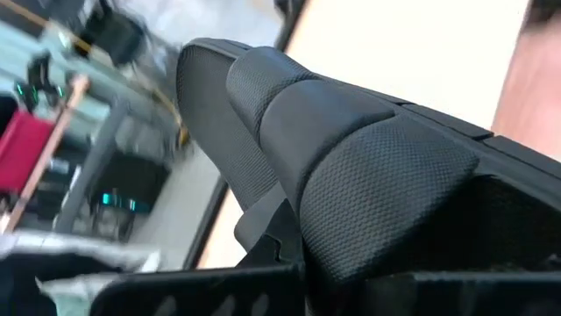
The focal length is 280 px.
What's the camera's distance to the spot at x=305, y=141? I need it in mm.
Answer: 82 mm.
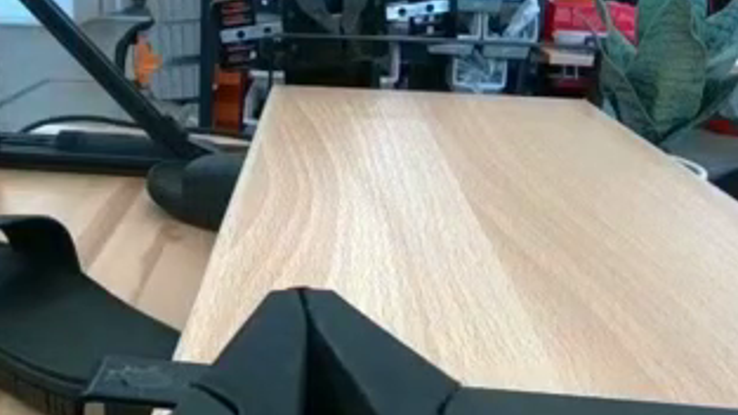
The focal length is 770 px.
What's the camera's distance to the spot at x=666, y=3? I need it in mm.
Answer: 566 mm.
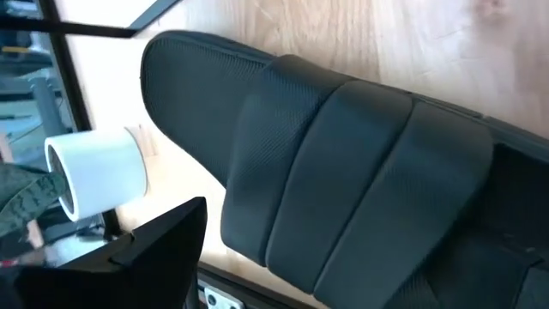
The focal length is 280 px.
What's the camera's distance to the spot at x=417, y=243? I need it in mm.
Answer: 86 mm.
